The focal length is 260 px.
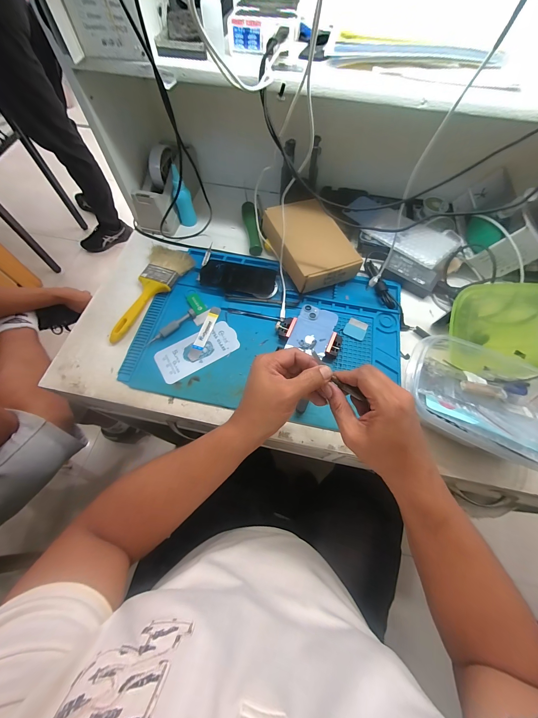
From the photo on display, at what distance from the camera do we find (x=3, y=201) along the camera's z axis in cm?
114.3

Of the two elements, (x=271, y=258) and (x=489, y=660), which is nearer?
(x=489, y=660)

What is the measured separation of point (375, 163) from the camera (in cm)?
59.0

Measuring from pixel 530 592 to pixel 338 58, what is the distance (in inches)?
61.68

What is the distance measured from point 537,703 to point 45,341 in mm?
1100

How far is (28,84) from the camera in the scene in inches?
36.42

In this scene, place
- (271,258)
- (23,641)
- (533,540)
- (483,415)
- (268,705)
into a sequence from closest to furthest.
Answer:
(268,705) → (23,641) → (483,415) → (271,258) → (533,540)

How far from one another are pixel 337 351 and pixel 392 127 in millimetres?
484

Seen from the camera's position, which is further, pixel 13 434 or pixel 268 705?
pixel 13 434

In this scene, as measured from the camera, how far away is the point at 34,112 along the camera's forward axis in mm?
1006

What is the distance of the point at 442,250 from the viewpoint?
0.505m

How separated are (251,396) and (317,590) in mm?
248

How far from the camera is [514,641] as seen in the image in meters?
0.251

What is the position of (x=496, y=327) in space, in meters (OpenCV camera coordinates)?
(0.433, -0.059, 0.505)

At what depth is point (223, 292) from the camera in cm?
52.7

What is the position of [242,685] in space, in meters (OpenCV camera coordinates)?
(-0.019, 0.231, 0.187)

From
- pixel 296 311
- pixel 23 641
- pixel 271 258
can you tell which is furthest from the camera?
pixel 271 258

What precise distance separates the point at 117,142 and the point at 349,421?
2.081 feet

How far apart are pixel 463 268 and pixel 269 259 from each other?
408 mm

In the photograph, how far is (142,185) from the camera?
57.8cm

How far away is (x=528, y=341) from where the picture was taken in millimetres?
483

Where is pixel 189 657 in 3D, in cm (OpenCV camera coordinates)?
(-5.8, 21.8, 19.3)

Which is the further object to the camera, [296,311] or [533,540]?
[533,540]
